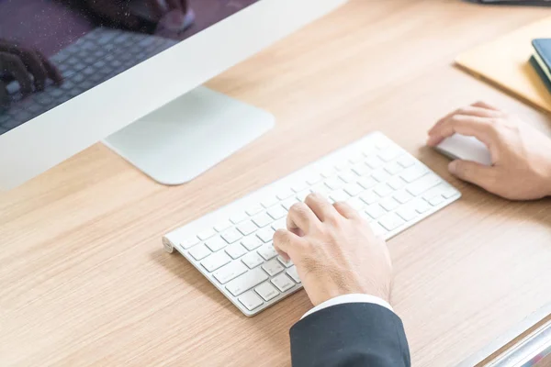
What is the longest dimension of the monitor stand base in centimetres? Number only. 18.5
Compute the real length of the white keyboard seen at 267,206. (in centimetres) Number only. 26.4
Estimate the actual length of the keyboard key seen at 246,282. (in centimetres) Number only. 4.0
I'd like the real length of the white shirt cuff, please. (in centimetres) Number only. 7.8
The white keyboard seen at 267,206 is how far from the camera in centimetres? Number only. 110.0
